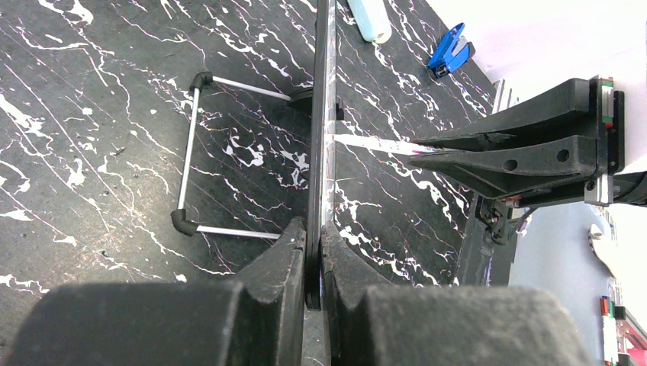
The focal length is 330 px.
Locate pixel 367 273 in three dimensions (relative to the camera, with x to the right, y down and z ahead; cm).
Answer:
(1.3, 2.2, 8.3)

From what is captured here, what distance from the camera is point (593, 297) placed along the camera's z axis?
2.323 feet

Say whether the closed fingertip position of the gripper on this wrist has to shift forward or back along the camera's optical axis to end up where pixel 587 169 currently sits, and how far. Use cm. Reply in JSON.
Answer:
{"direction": "forward", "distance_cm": 3.5}

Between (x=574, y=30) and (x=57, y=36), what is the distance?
78.9 centimetres

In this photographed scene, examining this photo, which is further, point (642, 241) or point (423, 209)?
point (642, 241)

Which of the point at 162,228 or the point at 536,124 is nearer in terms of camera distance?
the point at 536,124

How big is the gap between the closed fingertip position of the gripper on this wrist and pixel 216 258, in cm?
16.6

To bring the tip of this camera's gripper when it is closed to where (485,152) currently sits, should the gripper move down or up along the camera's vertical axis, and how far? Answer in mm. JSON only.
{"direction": "up", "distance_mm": 42}

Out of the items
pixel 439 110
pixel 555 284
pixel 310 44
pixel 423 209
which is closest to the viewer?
pixel 310 44

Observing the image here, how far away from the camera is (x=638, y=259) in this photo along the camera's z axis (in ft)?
2.842

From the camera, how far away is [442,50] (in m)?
0.579

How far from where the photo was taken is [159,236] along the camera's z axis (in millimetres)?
264

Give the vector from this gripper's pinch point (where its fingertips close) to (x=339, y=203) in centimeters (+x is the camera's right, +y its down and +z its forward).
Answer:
(2.7, 0.2, 22.9)

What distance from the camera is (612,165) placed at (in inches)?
7.42

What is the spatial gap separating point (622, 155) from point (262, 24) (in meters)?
0.356

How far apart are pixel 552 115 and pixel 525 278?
0.468 meters

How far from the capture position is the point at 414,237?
0.434m

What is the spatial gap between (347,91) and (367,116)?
0.141 ft

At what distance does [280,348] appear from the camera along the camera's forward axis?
5.7 centimetres

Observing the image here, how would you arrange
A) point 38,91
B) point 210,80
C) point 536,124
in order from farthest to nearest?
point 210,80
point 38,91
point 536,124

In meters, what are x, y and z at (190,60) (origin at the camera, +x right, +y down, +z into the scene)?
(-0.124, -0.123, 0.321)

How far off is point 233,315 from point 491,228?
23.06 inches

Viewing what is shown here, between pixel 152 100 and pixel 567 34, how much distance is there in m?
0.731

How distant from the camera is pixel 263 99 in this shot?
1.173ft

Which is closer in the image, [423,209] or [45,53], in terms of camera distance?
[45,53]

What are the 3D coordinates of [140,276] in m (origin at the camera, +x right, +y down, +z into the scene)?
(-0.135, 0.069, 0.250)

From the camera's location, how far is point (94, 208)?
9.62 inches
